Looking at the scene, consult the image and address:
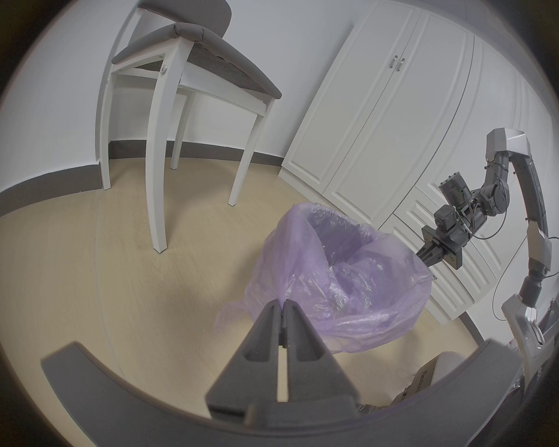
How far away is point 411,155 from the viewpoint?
56.0 centimetres

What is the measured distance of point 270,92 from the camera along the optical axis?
32.7 centimetres

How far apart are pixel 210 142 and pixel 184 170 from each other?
0.291 meters

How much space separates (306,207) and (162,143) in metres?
0.254

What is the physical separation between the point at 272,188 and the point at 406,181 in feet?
2.445

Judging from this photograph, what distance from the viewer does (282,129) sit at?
1087mm

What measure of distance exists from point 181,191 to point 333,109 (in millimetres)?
940

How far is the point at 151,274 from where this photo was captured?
261 mm

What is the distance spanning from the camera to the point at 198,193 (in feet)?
1.829

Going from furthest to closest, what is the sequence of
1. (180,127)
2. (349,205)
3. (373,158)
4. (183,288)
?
(349,205), (373,158), (180,127), (183,288)

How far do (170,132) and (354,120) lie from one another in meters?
1.003

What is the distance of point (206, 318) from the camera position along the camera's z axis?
0.256m

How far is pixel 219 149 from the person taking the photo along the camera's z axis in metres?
0.870

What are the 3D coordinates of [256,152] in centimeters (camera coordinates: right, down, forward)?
(-17.0, -55.5, 109.2)

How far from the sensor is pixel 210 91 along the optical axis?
19.3 cm

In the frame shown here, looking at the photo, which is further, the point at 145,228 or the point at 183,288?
the point at 145,228

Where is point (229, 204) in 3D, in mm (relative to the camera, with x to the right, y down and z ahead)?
(-198, -80, 588)

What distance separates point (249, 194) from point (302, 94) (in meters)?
0.961

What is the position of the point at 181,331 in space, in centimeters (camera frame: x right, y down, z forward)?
(-18.1, 20.0, 21.3)

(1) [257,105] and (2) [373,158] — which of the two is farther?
(2) [373,158]

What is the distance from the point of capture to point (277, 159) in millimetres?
1292

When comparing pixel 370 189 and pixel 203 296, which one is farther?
pixel 370 189

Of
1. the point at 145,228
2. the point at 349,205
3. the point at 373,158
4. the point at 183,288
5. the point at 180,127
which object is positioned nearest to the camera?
the point at 183,288
